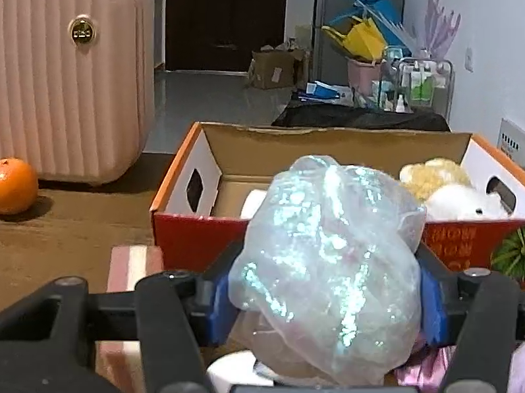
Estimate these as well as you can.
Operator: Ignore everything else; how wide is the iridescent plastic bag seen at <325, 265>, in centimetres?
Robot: 4.4 cm
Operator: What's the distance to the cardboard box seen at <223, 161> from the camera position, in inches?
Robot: 21.9 in
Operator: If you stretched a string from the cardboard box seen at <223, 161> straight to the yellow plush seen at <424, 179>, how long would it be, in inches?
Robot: 9.1 in
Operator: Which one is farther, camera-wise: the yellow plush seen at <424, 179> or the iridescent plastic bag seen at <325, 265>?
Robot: the yellow plush
